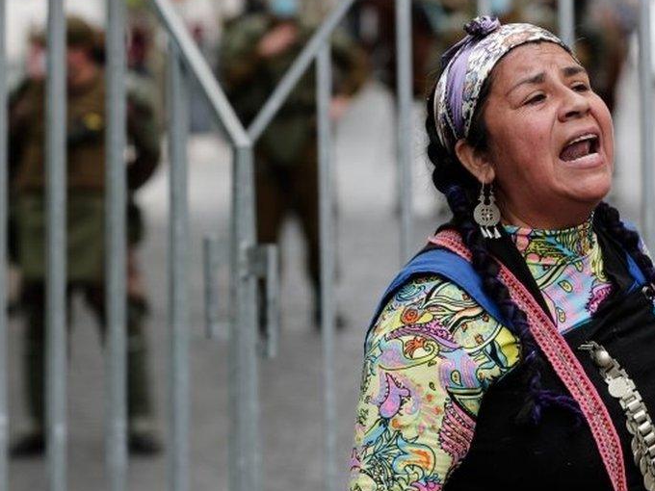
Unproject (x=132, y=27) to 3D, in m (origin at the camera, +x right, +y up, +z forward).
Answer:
(-2.41, 2.70, 26.93)

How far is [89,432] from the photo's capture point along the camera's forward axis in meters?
9.09

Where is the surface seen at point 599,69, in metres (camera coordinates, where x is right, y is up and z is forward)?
(1.86, 1.20, 14.86)

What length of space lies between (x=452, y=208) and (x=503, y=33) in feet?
0.82

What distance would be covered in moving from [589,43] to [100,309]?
6.49 metres

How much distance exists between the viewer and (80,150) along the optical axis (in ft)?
26.9

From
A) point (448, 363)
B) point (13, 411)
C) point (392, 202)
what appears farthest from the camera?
point (392, 202)

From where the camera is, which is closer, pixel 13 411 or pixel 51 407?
pixel 51 407

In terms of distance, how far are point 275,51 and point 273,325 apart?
6.45 metres

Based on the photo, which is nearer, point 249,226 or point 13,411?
point 249,226

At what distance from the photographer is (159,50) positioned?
24084 millimetres

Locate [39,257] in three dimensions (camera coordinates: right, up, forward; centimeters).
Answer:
(-113, -5, 854)

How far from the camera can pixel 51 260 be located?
15.3ft

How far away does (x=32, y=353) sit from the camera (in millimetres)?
8689

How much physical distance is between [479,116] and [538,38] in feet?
0.44

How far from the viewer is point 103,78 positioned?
27.8 feet

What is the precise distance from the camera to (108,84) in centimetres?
464

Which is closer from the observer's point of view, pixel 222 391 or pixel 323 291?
pixel 323 291

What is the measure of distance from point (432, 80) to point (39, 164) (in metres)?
5.66

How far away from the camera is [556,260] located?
296 cm

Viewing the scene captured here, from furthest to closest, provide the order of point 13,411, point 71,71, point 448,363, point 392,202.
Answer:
1. point 392,202
2. point 13,411
3. point 71,71
4. point 448,363

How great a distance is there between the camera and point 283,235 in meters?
12.4

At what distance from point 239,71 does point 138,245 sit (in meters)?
3.27
